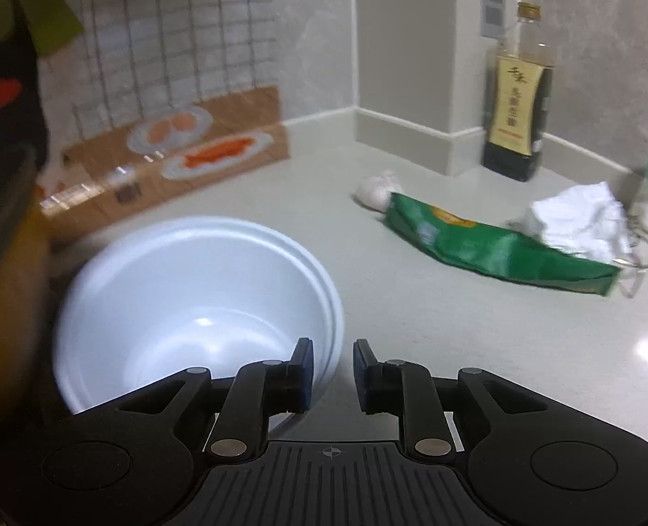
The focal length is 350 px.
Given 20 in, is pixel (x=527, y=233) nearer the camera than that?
Yes.

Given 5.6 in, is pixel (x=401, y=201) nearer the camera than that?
No.

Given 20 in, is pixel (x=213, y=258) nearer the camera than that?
Yes.

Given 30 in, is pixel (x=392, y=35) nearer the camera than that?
Yes.

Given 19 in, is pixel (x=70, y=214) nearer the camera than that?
Yes.

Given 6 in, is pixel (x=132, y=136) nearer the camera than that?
No.

